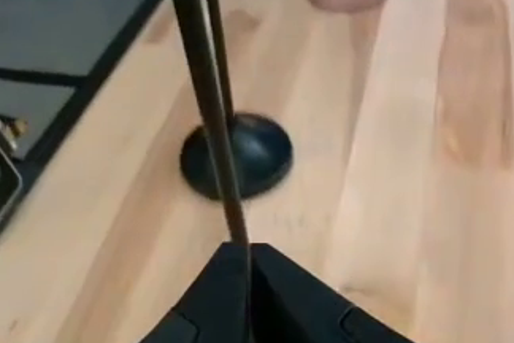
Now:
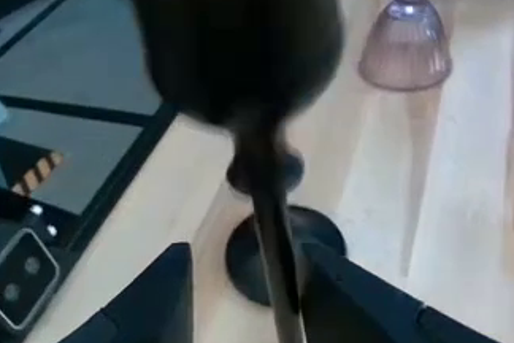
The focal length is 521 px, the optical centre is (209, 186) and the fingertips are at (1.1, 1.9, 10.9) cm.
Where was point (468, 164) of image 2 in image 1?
[405, 71]
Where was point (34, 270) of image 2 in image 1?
out of view
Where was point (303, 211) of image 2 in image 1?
[253, 118]
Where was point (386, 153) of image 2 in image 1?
[330, 66]
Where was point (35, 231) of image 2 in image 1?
out of view
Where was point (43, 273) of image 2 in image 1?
[6, 182]
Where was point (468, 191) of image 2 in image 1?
[404, 93]
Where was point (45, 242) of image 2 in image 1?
[6, 153]
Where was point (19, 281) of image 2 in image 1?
out of view
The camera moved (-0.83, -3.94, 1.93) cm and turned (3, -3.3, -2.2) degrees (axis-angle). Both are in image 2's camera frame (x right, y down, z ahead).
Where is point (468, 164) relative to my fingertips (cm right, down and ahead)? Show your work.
Same point in image 1: (405, 71)
Lens distortion: small
With the camera's turn undone = (405, 71) rotated by (-3, 3.3, 2.2) degrees = (442, 105)
Shift in y = 105 - 164 = -59 px
Pixels from centre = 105 - 186 = -81 px
Depth = (focal length × move down - pixels from centre × move ahead) / shift = (521 × (-3.94) - (-81) × 1.93) / (-59) = (-2052.74 - (-156.33)) / (-59) = -1896.41 / (-59) = 32.1 cm
Right of the camera ≈ 16.2 cm
Down from the camera ≈ -1.4 cm
From the fingertips = (right, down, depth) - fingertips = (16.2, -1.4, 32.1) - (1.1, 1.9, 10.9) = (15.1, -3.3, 21.2) cm
Between the fingers? no
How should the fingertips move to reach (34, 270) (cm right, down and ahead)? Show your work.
Same point in image 1: out of view, so can't triangulate
Depth ≈ 28.1 cm
Right of the camera = (x - centre x) × depth / focal length = (34 - 209) × 28.1 / 521 = -9.4 cm
Down from the camera = (y - centre y) × depth / focal length = (270 - 186) × 28.1 / 521 = 4.5 cm
From the fingertips = (right, down, depth) - fingertips = (-9.4, 4.5, 28.1) - (1.1, 1.9, 10.9) = (-10.5, 2.6, 17.2) cm
Between the fingers? no
